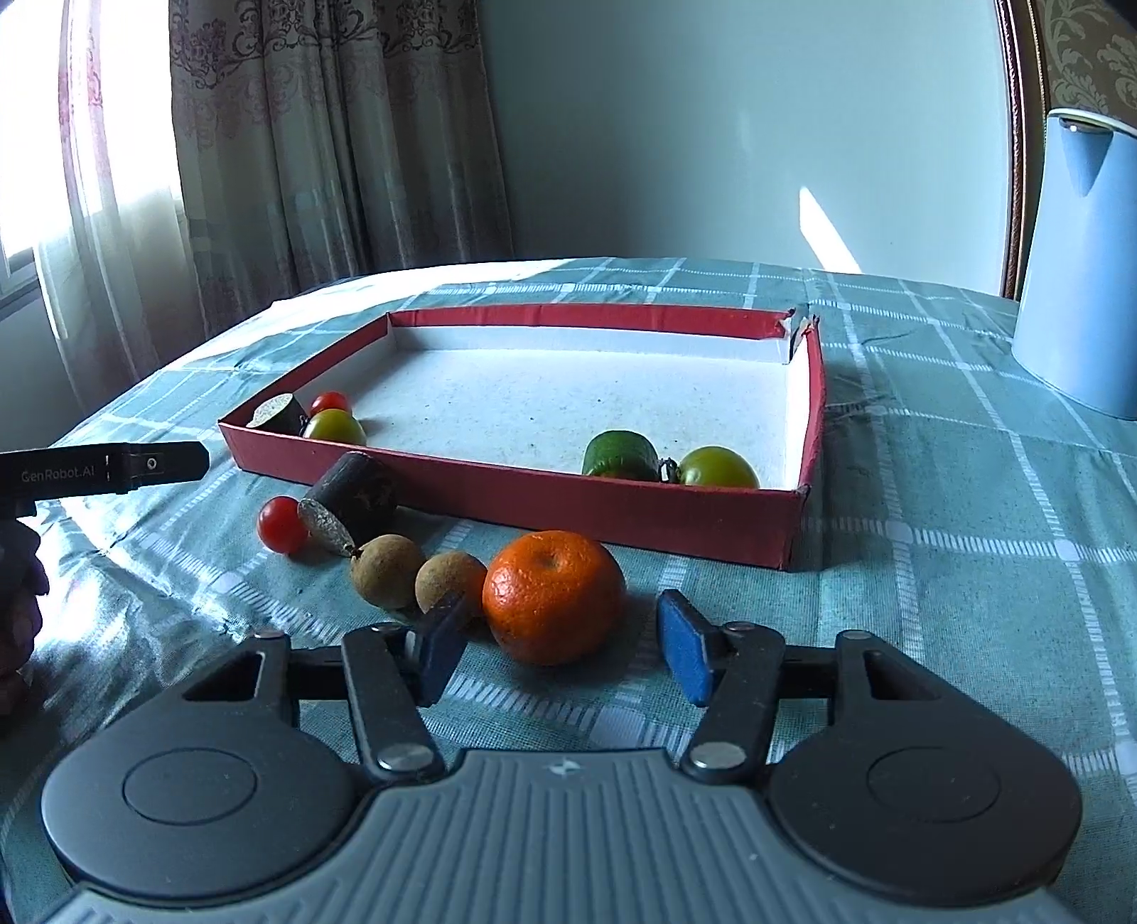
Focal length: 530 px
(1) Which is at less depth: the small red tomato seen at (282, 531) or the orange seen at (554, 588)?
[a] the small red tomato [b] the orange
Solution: [b] the orange
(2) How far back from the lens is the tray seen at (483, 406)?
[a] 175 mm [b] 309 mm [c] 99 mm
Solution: [b] 309 mm
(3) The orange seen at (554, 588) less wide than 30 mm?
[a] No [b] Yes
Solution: [a] No
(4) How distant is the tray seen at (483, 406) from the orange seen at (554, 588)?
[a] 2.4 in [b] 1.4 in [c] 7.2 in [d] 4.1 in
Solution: [c] 7.2 in
